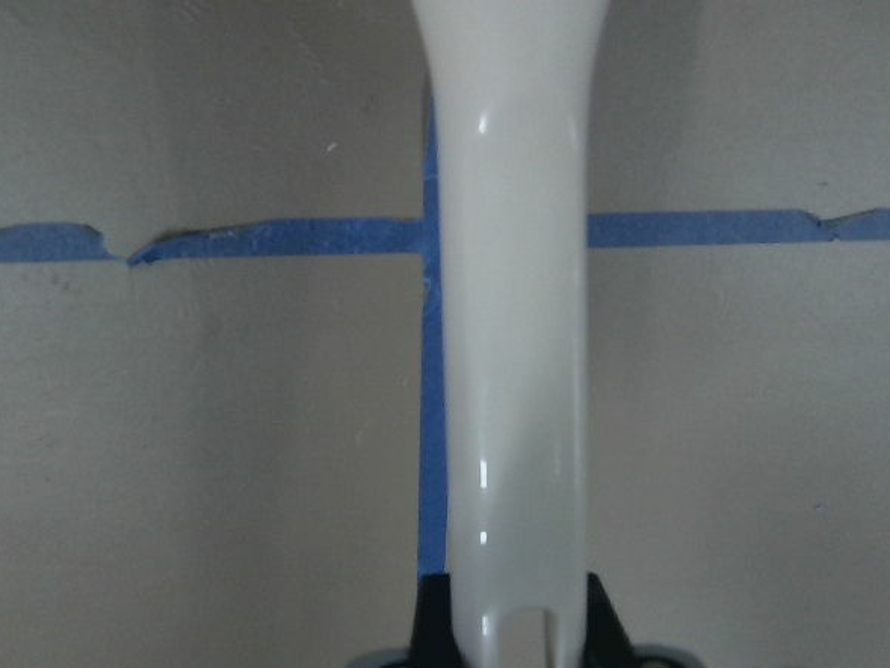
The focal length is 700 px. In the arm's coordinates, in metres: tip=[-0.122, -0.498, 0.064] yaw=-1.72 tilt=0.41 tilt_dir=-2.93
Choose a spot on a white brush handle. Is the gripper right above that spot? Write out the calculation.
White brush handle: pixel (511, 61)
Going straight down, the gripper lands at: (508, 617)
Error right in the image ≈ 0.000 m
Error up in the image ≈ 0.117 m
Image right, in the arm's axes = (cos(yaw), sin(yaw)) = (cos(-1.72), sin(-1.72)) = (-0.149, -0.989)
Image up, in the arm's axes = (-sin(yaw), cos(yaw)) = (0.989, -0.149)
Move = error right × image right + error up × image up = 0.000 × (-0.149, -0.989) + 0.117 × (0.989, -0.149) = (0.116, -0.017) m
Target = tip + move = (-0.122, -0.498) + (0.116, -0.017) = (-0.006, -0.515) m
Distance to move = √(0.116² + (-0.017)²) = 0.117 m
Lined up (within 0.02 m)? 0.117 ≥ 0.02, so no
